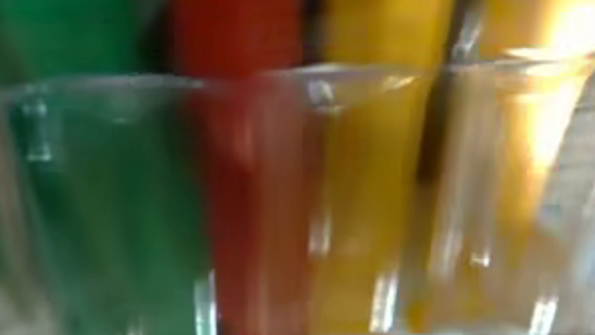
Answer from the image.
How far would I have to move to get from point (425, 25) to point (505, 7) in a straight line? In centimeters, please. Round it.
About 1 centimeter apart.

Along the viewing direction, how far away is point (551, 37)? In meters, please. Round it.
Depth: 0.07 meters.

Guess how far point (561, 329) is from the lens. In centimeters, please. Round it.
The depth is 10 centimeters.

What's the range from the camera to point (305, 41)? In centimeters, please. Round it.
Somewhere near 7 centimeters.

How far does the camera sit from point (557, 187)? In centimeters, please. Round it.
9 centimeters, roughly.

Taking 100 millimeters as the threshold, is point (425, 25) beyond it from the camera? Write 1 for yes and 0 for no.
0

